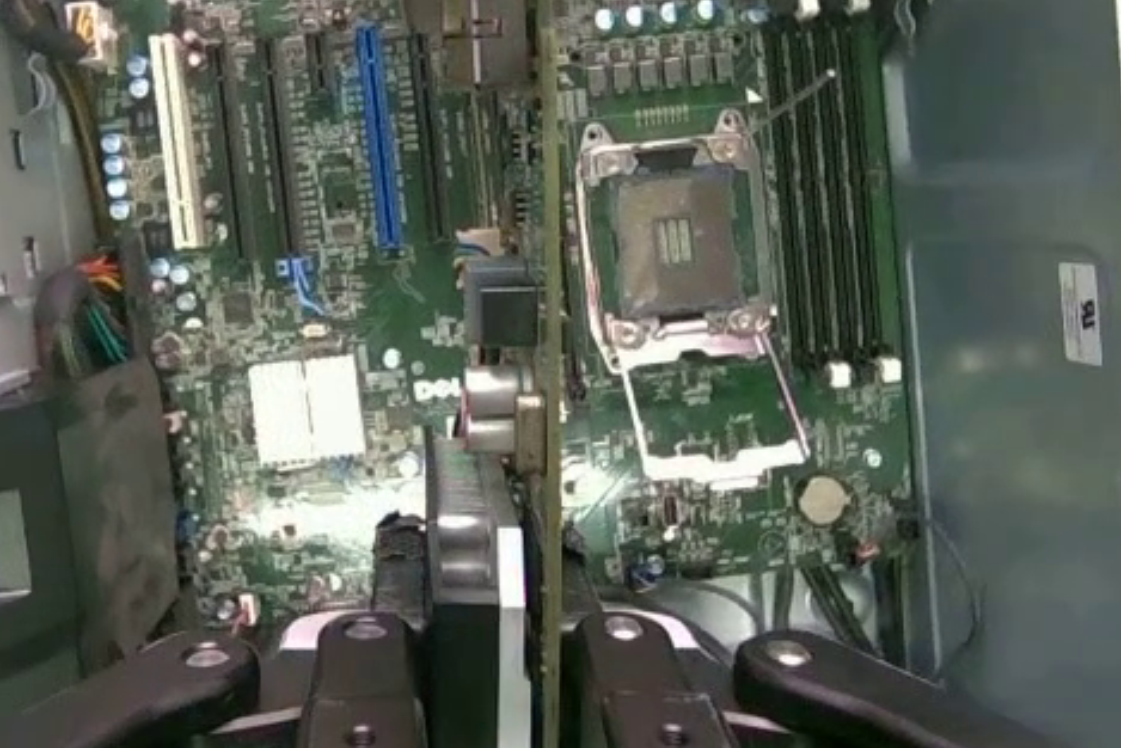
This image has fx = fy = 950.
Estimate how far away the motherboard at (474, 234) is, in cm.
38.7
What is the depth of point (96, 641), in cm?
29.5
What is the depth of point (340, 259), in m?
0.388
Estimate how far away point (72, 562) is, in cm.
28.3
